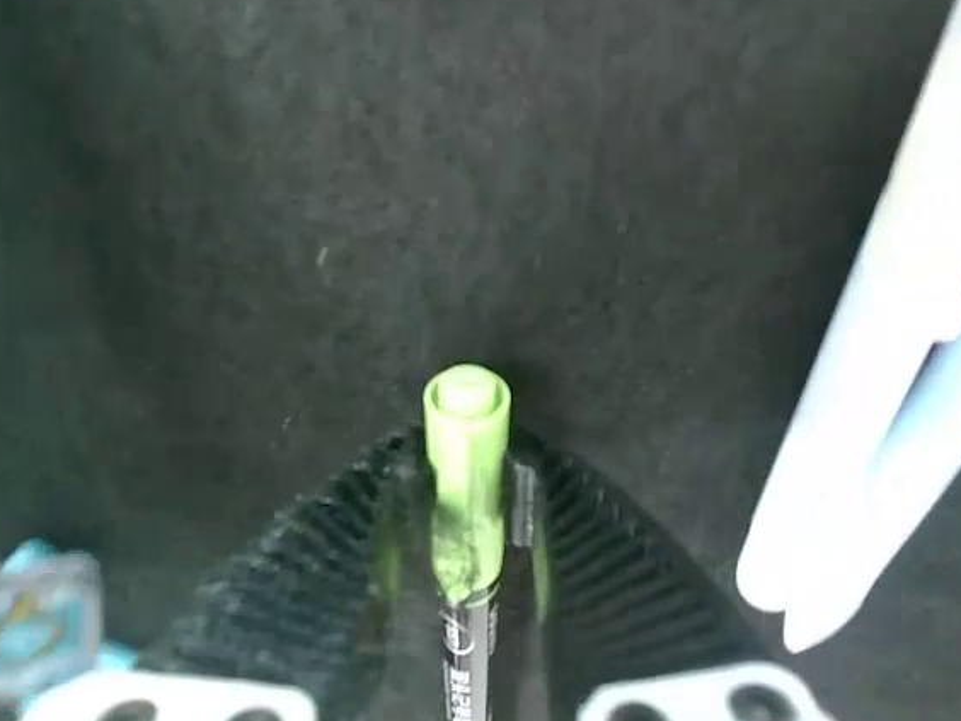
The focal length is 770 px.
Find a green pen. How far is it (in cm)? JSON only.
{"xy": [469, 399], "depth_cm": 11.3}
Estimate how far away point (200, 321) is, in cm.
12.4
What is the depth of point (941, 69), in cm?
8.6
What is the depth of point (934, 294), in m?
0.098
